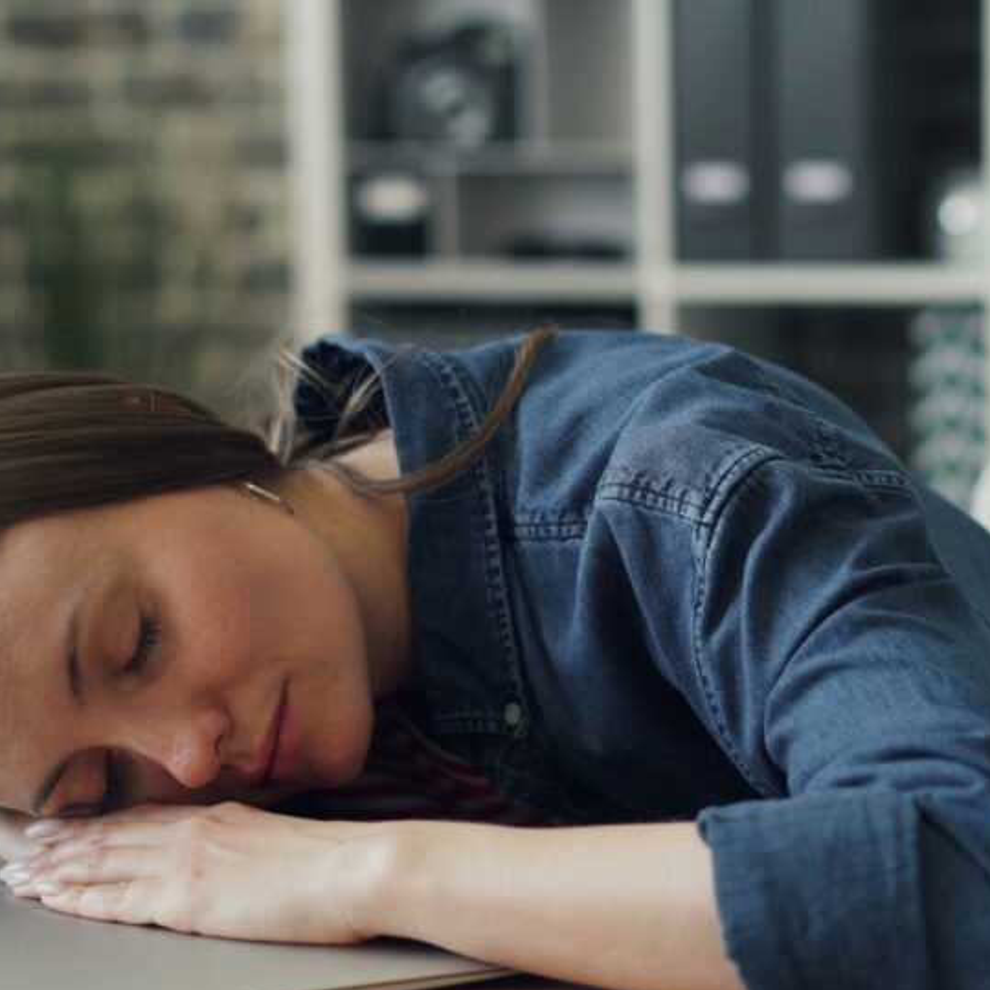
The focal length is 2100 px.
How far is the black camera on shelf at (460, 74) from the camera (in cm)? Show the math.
Edge pixels: (381, 82), (522, 82)
Actual size ≈ 19.1 cm
Apparent size = 522 − 381 = 141 px
Depth = focal length × actual size ÷ apparent size = 2100 × 19.1 ÷ 141 = 284.5 cm
